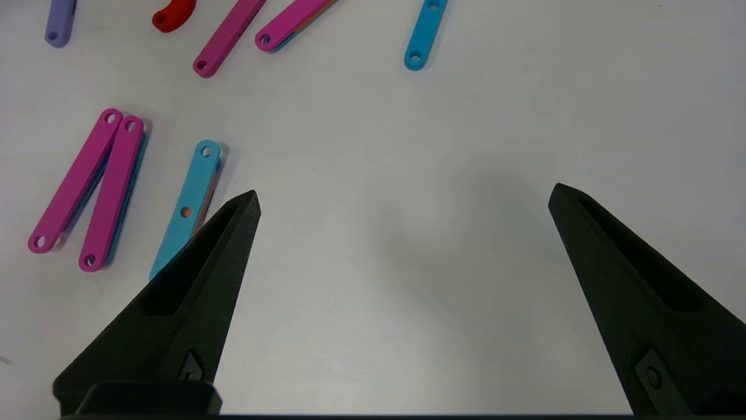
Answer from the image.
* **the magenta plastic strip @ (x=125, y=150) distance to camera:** 12.0 in
